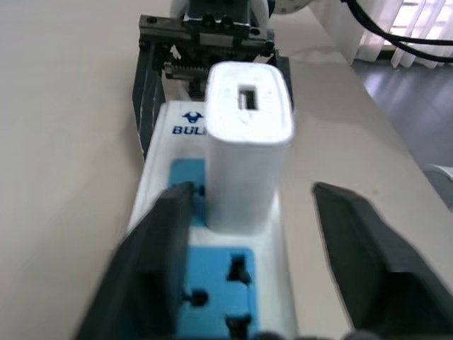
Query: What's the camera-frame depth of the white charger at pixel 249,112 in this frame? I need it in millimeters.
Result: 83 millimeters
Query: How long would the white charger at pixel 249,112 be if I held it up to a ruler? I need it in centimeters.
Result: 6.1 centimeters
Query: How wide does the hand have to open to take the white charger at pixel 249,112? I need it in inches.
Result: 0.9 inches
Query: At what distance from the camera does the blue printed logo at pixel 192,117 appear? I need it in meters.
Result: 0.150 meters
